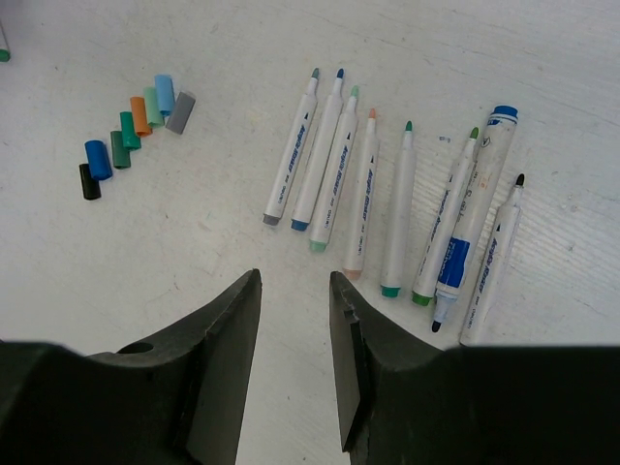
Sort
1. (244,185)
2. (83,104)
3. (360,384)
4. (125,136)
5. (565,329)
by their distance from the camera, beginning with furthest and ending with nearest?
(83,104)
(125,136)
(244,185)
(565,329)
(360,384)

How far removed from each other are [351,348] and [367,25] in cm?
24.2

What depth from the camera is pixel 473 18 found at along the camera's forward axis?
23.2 cm

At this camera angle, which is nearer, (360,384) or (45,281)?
(360,384)

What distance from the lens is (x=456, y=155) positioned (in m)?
0.235

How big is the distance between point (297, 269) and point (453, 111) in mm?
145

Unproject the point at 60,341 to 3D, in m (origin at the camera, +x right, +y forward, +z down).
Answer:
(-0.231, 0.347, 0.096)

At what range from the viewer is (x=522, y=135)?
0.731 ft

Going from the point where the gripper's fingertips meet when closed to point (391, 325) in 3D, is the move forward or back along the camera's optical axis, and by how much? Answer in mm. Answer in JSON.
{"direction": "back", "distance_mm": 56}

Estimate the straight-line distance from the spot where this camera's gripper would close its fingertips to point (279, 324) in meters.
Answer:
0.134

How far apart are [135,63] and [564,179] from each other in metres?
0.332

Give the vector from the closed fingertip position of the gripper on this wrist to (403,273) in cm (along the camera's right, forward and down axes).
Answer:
(6.7, 9.6, 0.6)

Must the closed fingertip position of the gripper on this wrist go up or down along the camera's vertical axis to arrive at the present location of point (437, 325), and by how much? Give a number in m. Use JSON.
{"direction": "down", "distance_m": 0.037}

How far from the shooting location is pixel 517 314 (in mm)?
224

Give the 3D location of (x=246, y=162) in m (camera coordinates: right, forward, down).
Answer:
(-0.048, 0.283, -0.057)

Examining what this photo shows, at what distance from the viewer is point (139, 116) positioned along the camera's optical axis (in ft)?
1.001

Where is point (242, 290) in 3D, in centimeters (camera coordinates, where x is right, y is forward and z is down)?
(-2.1, 12.0, 1.6)

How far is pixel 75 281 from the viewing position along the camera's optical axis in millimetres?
341

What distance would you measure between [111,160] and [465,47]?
0.289 metres

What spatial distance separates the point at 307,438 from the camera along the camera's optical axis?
267 mm

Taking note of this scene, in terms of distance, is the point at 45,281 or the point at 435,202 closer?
the point at 435,202

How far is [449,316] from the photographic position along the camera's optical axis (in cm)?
23.6

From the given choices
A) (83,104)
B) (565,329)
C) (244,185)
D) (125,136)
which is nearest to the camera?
(565,329)

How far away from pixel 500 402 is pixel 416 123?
0.770ft

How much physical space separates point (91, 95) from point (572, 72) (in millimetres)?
366

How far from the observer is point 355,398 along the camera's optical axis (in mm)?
71
